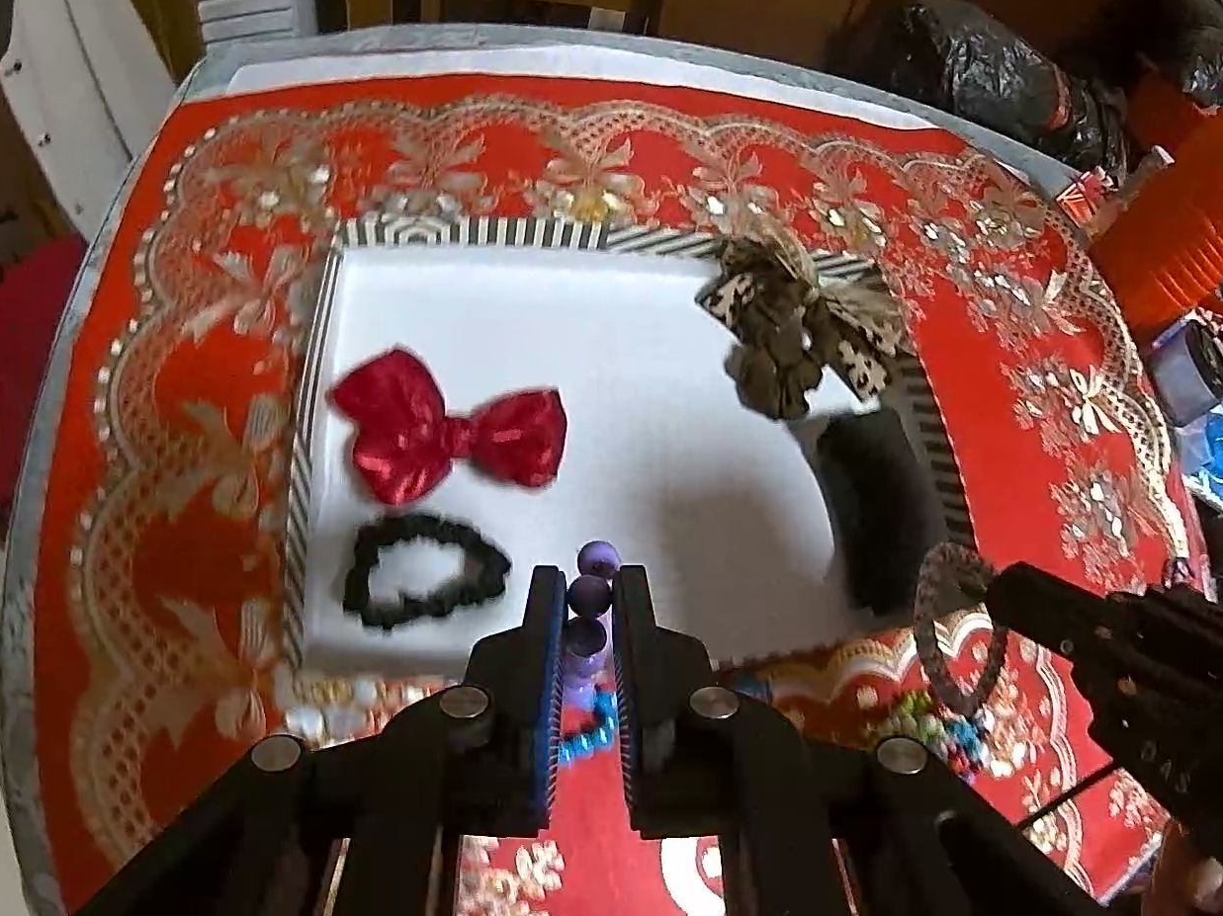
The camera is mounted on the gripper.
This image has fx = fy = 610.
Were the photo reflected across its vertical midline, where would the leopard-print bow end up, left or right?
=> left
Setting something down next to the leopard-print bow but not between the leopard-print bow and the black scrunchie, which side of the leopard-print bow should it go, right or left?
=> right
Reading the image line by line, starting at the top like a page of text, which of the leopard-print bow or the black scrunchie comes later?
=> the black scrunchie
